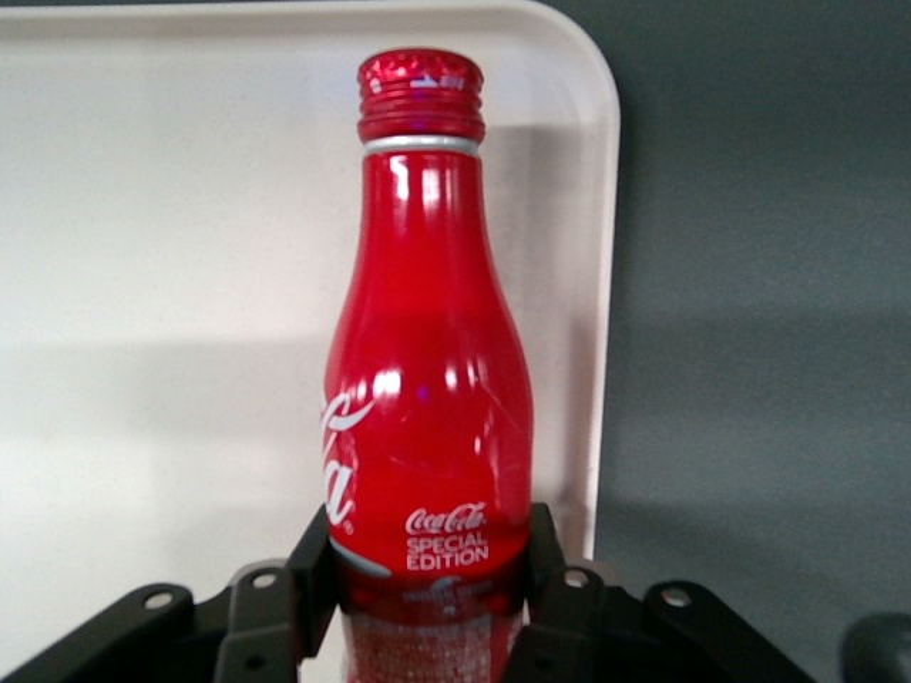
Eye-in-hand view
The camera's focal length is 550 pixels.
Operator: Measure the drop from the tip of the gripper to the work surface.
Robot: Approx. 2.8 centimeters.
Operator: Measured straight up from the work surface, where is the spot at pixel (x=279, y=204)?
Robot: Approx. 0.0 centimeters.
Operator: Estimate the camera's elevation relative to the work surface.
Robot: Approx. 17.6 centimeters.
